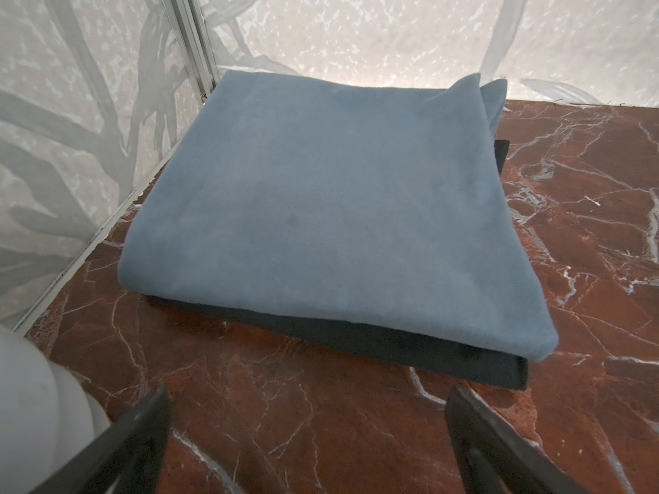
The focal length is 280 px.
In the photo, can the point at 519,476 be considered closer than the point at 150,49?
Yes

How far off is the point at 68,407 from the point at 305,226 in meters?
0.129

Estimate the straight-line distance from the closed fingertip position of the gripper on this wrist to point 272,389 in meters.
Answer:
0.074

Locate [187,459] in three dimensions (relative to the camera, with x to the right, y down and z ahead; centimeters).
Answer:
(-7.4, 10.3, 13.8)

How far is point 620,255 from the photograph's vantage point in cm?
21.5

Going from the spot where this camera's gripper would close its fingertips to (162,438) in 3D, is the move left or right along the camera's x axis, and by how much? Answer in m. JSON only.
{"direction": "left", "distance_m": 0.046}

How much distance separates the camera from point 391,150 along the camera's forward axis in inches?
8.14

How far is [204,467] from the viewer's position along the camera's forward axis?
0.137m

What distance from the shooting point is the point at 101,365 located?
163 mm

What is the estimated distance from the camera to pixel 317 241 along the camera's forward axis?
161 millimetres

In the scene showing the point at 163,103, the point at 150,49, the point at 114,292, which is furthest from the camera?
the point at 163,103

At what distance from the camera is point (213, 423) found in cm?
14.8

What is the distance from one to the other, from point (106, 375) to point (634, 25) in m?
0.564

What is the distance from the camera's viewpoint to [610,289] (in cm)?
20.0

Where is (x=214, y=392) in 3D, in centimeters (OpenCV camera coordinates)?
(-6.7, 7.9, 15.7)

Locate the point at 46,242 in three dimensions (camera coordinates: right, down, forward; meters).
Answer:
(-0.270, -0.004, 0.241)

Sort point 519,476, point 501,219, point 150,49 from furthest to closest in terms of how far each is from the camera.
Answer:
point 150,49 > point 501,219 > point 519,476

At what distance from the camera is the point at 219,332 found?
17.7cm

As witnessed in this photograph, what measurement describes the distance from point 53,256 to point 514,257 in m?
0.380

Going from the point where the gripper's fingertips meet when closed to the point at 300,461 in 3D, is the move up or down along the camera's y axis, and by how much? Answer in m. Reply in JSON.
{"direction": "down", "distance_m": 0.051}

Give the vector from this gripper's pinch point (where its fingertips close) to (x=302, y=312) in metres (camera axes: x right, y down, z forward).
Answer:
(-0.006, -0.018, 0.053)

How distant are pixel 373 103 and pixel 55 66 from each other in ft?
0.949

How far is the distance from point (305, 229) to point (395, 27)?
319 millimetres

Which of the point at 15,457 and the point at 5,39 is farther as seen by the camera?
the point at 5,39

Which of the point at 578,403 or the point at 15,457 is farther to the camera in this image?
the point at 578,403

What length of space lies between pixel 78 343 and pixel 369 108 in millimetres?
268

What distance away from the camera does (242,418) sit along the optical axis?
0.150 metres
